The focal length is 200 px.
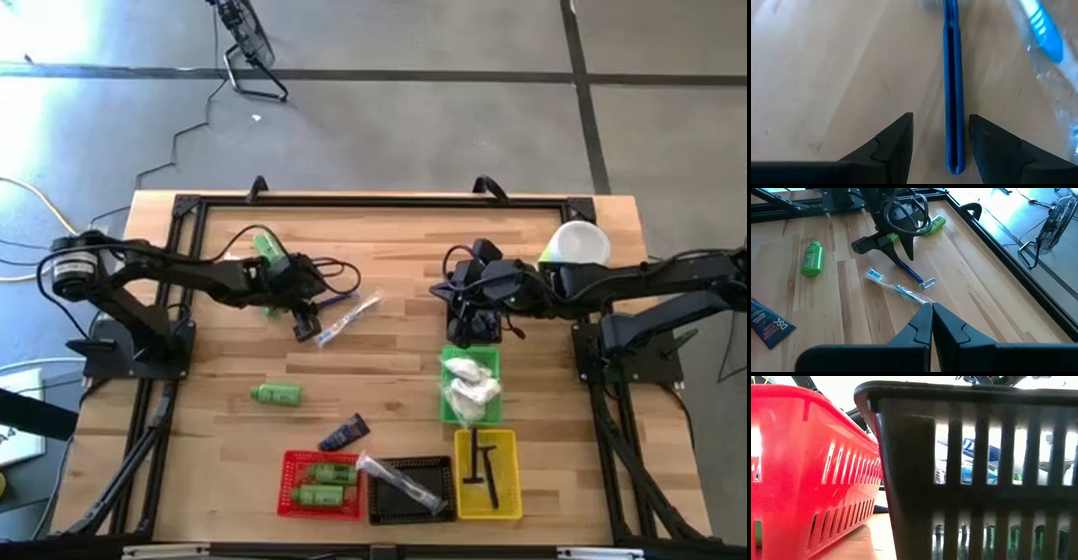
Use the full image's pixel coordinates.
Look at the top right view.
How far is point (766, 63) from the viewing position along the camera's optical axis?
13.6 cm

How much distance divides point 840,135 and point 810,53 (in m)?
0.059

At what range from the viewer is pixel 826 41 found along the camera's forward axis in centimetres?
13.4

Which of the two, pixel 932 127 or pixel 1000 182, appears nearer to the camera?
pixel 1000 182

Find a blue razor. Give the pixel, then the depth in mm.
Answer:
(950, 85), 112 mm

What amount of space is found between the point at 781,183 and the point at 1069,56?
0.470 feet

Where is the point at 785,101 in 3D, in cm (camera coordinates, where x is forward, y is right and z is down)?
(12.9, -8.3, 0.6)

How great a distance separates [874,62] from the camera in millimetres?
126

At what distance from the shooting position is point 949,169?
102mm

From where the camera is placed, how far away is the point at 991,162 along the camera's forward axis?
7.7 centimetres

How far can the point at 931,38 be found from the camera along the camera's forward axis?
125 millimetres

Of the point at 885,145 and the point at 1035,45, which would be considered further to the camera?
the point at 1035,45

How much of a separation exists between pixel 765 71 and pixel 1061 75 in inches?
7.38

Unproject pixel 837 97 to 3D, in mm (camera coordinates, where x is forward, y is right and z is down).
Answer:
(125, -48, 4)

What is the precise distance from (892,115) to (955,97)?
1.53 inches

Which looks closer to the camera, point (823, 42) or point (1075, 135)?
point (1075, 135)

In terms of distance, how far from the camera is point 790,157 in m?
0.122

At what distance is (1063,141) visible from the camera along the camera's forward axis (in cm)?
10.3
